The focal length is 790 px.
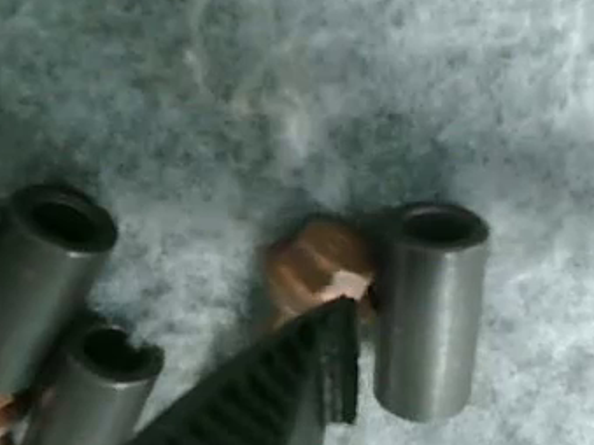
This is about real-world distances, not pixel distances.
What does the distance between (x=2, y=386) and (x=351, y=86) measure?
78mm

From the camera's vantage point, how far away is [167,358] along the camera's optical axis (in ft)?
0.498

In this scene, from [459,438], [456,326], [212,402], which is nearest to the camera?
[212,402]

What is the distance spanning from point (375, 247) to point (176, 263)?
3.5 centimetres

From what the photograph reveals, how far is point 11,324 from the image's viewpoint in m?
0.138

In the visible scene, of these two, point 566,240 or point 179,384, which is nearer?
point 566,240

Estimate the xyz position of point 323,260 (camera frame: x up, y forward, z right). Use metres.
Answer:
(-0.006, 0.127, 0.004)

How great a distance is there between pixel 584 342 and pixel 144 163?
8.1cm

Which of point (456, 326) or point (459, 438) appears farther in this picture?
point (459, 438)

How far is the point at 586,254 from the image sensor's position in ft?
0.416

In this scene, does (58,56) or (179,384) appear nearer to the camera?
(58,56)

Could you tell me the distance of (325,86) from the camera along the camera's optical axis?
12.3 centimetres

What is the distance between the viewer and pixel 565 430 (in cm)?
14.4

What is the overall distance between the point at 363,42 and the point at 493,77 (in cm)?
2.1

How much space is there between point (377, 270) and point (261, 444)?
0.143ft

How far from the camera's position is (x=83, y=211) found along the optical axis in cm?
13.8

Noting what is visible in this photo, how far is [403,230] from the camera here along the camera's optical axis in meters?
0.124

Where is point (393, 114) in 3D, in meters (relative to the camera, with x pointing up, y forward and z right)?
(0.017, 0.123, 0.015)

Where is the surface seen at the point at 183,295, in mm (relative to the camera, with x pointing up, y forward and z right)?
(-13, 145, -20)

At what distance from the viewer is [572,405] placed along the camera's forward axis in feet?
0.463

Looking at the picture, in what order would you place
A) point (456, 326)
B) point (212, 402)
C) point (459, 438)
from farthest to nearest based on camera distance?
point (459, 438) → point (456, 326) → point (212, 402)

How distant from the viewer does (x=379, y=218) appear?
13.1 cm
